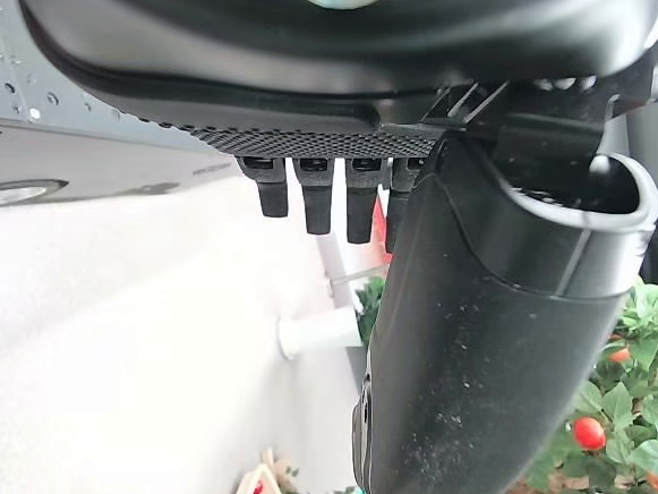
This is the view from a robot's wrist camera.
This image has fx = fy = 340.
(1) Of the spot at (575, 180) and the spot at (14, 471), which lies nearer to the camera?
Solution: The spot at (575, 180) is in front.
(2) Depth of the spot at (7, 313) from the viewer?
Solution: I'd estimate 23 inches.
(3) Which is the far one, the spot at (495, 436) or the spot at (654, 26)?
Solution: The spot at (495, 436) sits farther back.
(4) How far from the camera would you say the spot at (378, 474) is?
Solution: I'd say 3 inches.
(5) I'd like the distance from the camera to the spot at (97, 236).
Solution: Depth: 33 inches.
